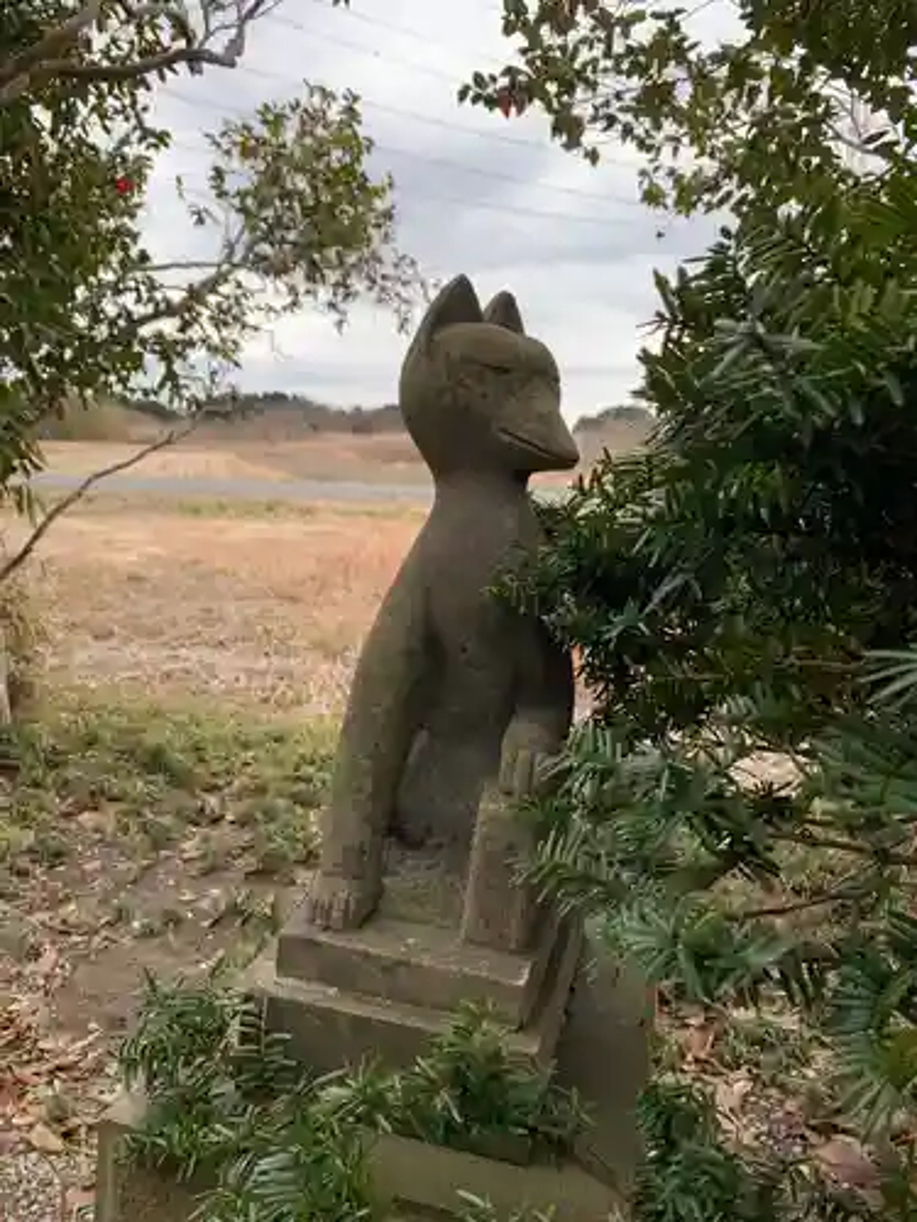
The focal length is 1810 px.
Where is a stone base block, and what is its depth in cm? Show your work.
Pixel: (397, 1020)
Edge pixels: (265, 1017), (568, 995)
Apparent size = sqrt((568 - 265)**2 + (1017 - 995)**2) = 304 px
True size ~ 27.2 cm
Distance = focal length * true size / apparent size = 1810 * 27.2 / 304 = 161.9 cm
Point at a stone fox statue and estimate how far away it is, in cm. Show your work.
Pixel: (448, 614)
Edge pixels: (360, 922), (512, 296)
Apparent size = sqrt((512 - 360)**2 + (922 - 296)**2) = 644 px
True size ~ 59.6 cm
Distance = focal length * true size / apparent size = 1810 * 59.6 / 644 = 167.5 cm
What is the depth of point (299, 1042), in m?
1.628
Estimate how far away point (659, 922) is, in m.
1.308
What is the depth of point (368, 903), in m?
1.666
